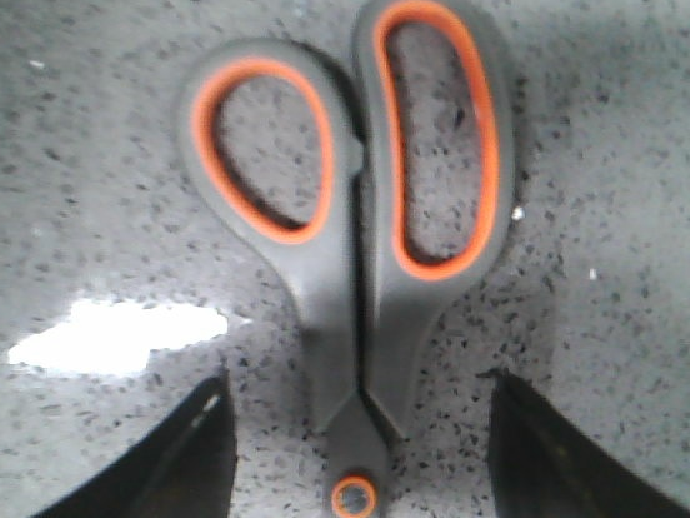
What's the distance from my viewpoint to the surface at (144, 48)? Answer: 0.147 m
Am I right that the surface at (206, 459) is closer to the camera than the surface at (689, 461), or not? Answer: yes
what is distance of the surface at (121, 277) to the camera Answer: 0.150 m
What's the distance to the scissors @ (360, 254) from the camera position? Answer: 0.143 m
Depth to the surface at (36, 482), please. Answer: 0.152 m
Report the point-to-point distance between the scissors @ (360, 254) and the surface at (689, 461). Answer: 0.099 m
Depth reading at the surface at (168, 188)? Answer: 0.149 m
